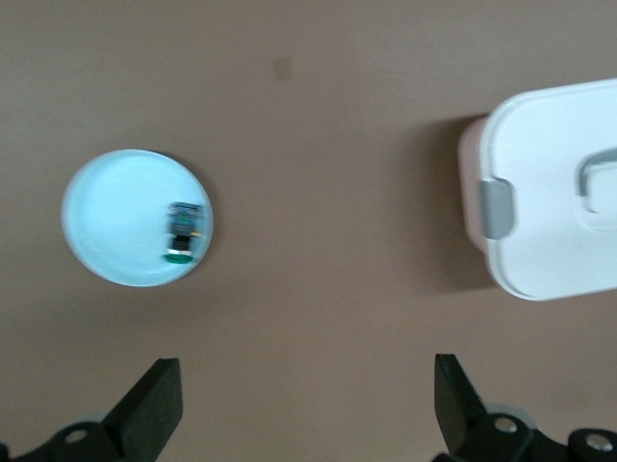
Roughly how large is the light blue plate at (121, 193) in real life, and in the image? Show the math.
Physical size ≈ 19.2 cm
Edges: (62, 207), (211, 228)
Size in pixels = sqrt((211 - 62)^2 + (228 - 207)^2) = 150 px
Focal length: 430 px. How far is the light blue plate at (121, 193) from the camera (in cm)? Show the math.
Depth = focal length * physical size / size in pixels = 430 * 19.2 / 150 = 55.0 cm
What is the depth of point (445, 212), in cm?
62.0
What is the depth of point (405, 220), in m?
0.62
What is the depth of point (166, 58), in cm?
55.4
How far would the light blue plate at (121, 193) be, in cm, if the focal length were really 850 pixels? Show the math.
Depth = focal length * physical size / size in pixels = 850 * 19.2 / 150 = 108.8 cm
